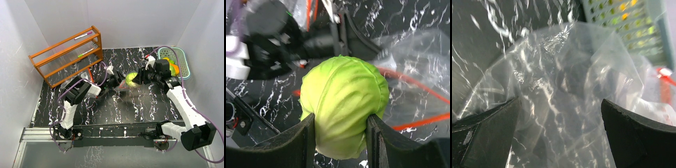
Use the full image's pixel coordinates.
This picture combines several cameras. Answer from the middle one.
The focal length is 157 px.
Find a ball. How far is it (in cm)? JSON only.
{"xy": [343, 100], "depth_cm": 11.7}
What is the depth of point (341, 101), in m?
0.12
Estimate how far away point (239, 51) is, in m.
0.26
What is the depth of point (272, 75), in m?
0.31
